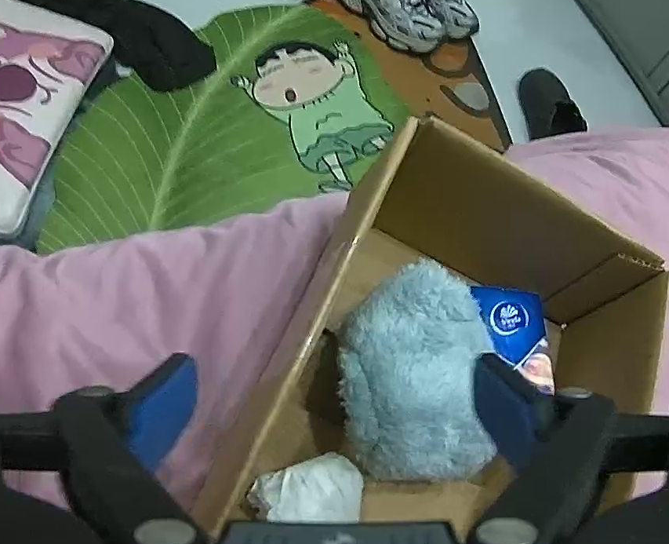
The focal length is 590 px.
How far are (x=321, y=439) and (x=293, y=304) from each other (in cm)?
6.7

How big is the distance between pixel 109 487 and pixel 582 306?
0.287 m

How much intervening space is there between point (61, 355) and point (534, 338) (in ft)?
0.762

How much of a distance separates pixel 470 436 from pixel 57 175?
0.703m

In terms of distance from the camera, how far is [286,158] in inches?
34.18

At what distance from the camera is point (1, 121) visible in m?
0.664

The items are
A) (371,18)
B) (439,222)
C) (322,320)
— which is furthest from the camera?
(371,18)

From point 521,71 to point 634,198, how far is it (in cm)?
85.8

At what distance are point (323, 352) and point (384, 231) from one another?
77mm

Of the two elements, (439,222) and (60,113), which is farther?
(60,113)

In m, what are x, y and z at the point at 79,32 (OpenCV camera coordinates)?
(-0.393, -0.359, 0.781)

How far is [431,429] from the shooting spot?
0.722 ft

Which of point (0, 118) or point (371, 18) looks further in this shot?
point (371, 18)

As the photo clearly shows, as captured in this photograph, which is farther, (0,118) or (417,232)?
(0,118)

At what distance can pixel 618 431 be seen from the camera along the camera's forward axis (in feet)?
0.288

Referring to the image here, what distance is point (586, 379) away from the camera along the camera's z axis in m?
0.277

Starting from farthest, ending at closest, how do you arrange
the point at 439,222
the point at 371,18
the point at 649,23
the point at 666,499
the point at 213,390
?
the point at 649,23
the point at 371,18
the point at 439,222
the point at 213,390
the point at 666,499

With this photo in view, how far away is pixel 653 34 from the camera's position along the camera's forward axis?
1180 mm

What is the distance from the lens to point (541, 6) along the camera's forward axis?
1283 millimetres

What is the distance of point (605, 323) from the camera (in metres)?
0.284

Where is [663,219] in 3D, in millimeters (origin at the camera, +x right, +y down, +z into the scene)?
(245, -35, 386)

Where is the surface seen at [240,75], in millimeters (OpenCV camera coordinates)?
(-156, -321, 917)

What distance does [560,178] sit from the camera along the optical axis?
384 mm
